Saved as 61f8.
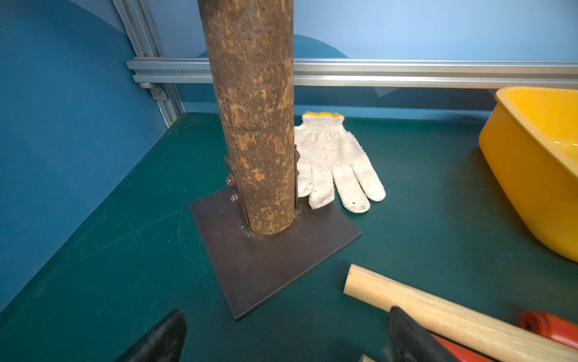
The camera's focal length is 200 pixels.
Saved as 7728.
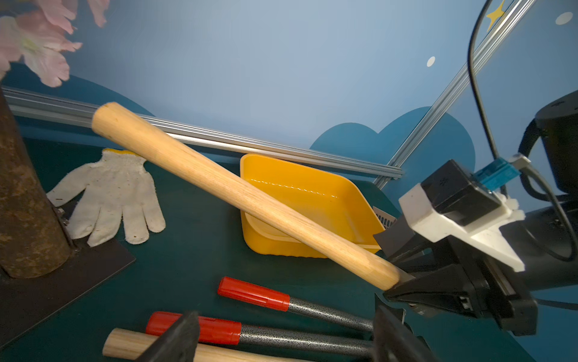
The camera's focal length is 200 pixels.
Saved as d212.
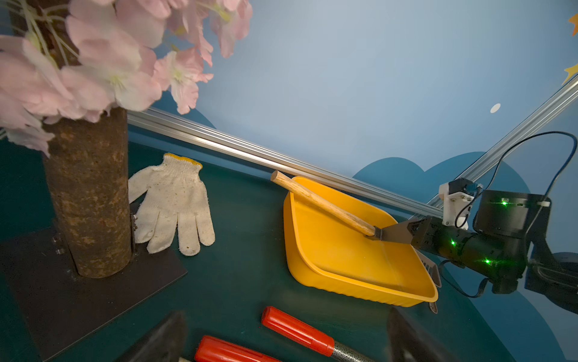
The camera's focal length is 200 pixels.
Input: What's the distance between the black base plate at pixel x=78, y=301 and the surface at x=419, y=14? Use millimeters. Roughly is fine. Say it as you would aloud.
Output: six hundred forty-two millimetres
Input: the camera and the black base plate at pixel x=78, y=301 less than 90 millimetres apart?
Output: no
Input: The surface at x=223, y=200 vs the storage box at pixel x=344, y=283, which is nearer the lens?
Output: the storage box at pixel x=344, y=283
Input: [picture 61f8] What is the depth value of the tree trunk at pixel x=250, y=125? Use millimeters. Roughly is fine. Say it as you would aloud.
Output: one hundred twenty-four millimetres
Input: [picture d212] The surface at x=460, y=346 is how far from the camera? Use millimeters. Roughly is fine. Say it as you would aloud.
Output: four hundred fifty-four millimetres
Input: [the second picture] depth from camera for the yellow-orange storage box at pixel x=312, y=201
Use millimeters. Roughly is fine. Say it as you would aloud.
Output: five hundred fifty-eight millimetres
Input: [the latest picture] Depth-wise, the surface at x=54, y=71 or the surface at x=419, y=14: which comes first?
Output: the surface at x=54, y=71
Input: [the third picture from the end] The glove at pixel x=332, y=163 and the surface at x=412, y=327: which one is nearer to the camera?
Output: the surface at x=412, y=327
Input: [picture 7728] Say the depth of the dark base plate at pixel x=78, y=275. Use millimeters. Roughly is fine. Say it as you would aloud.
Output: two hundred fifty-two millimetres
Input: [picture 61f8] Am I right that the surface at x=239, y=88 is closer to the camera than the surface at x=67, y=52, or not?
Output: yes
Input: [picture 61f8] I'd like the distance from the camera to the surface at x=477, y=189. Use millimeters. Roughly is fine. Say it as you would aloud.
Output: two hundred forty-six millimetres
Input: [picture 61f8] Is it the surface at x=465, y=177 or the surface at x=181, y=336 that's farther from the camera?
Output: the surface at x=465, y=177
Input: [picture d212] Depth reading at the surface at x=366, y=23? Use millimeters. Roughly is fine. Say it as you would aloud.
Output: three hundred sixty-three millimetres
